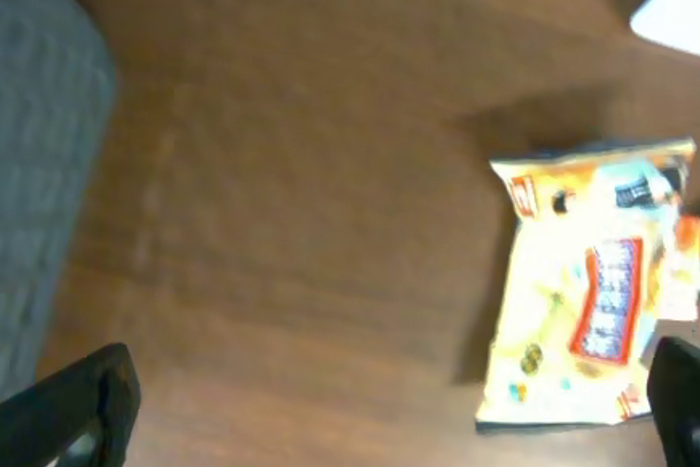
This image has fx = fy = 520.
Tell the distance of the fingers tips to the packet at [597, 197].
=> 28.1 cm
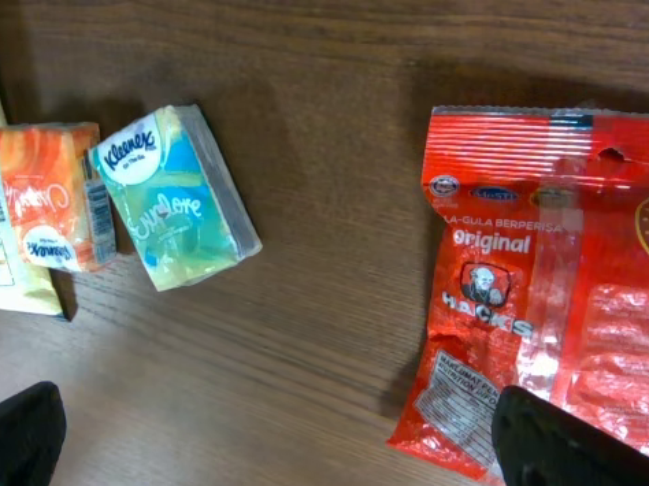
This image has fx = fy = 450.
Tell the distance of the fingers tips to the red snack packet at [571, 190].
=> 12.0 cm
